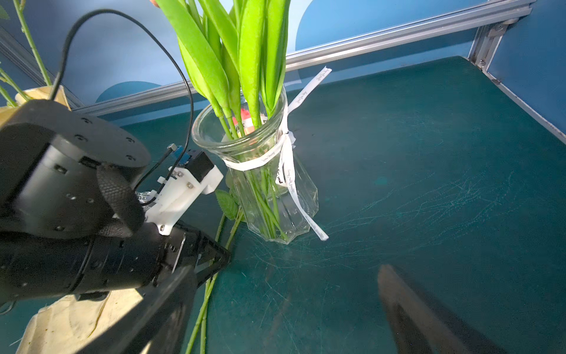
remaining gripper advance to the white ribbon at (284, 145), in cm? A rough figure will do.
13 cm
